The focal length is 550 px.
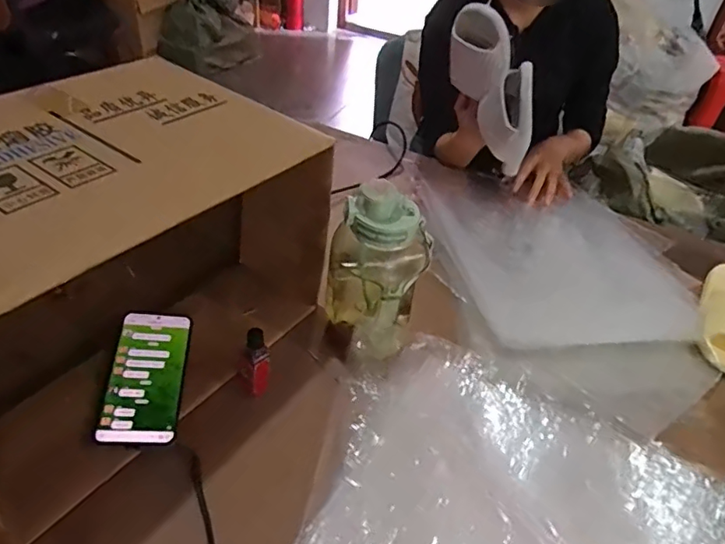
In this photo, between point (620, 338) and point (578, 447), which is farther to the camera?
point (620, 338)

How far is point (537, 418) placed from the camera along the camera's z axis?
0.565 meters

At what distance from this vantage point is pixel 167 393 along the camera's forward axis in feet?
1.850

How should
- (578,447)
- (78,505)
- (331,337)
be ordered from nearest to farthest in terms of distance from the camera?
(78,505) < (578,447) < (331,337)

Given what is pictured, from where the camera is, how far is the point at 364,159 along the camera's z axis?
1.146 metres

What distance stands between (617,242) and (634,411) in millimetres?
308

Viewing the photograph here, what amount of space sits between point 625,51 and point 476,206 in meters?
1.699

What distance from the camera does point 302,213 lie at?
2.244 feet

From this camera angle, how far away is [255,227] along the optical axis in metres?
0.690

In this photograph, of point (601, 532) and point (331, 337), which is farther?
point (331, 337)

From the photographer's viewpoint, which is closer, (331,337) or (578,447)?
(578,447)

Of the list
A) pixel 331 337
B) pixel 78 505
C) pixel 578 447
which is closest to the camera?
pixel 78 505

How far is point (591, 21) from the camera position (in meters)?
1.031

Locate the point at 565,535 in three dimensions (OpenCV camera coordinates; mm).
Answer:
(188, 242, 498)

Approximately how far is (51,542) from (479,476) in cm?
38.3

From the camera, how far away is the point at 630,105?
2.219m

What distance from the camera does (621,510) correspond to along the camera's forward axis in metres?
0.511

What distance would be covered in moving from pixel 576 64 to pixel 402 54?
18.60 inches

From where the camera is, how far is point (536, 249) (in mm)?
850

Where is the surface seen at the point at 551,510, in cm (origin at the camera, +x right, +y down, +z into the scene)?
(18.0, 22.6, 51.4)

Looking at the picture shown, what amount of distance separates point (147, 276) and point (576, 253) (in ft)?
2.006

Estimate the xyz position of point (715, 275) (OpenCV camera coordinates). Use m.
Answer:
(0.553, 0.006, 0.841)

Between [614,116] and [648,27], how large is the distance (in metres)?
0.351
